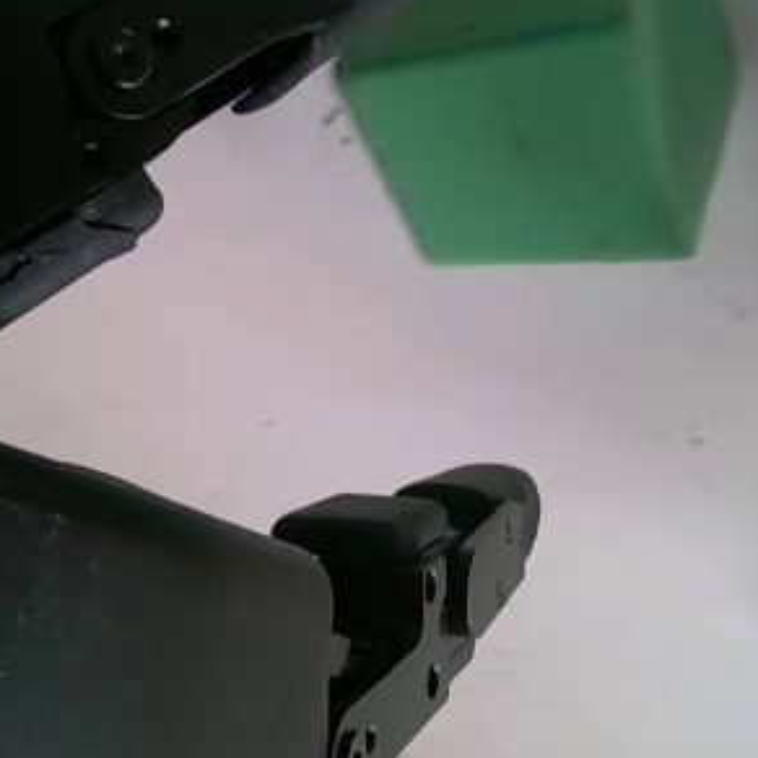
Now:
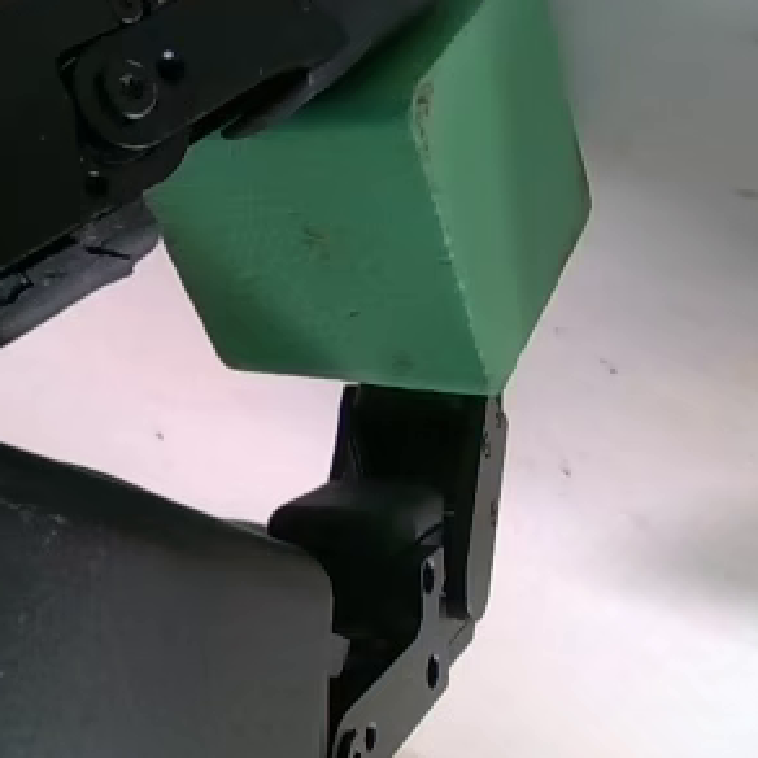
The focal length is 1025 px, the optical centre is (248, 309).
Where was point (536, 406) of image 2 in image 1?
[658, 361]
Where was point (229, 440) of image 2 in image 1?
[344, 421]
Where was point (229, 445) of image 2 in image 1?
[344, 427]
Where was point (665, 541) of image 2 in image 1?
out of view
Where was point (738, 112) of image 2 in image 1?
out of view
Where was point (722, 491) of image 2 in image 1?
out of view
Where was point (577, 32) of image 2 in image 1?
out of view
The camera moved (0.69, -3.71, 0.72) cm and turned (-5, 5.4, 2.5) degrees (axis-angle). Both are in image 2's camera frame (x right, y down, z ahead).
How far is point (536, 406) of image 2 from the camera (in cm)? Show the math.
In image 1: (658, 361)
Lens distortion: small
Corrected for the turn = (658, 361) rotated by (5, -5.4, -2.5) degrees = (550, 256)
Parallax in y = 256 - 406 = -150 px
Pixels from centre = 256 - 309 = -53 px
Depth = (focal length * move down - pixels from centre * move ahead) / parallax = (1025 * (-3.71) - (-53) * 0.72) / (-150) = (-3802.75 - (-38.16)) / (-150) = -3764.59 / (-150) = 25.1 cm
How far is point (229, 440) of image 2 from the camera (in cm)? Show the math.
In image 1: (344, 421)
Lens distortion: small
Corrected for the turn = (344, 421) rotated by (5, -5.4, -2.5) degrees = (250, 329)
Parallax in y = 329 - 440 = -111 px
Pixels from centre = 329 - 309 = 20 px
Depth = (focal length * move down - pixels from centre * move ahead) / parallax = (1025 * (-3.71) - 20 * 0.72) / (-111) = (-3802.75 - 14.4) / (-111) = -3817.15 / (-111) = 34.4 cm
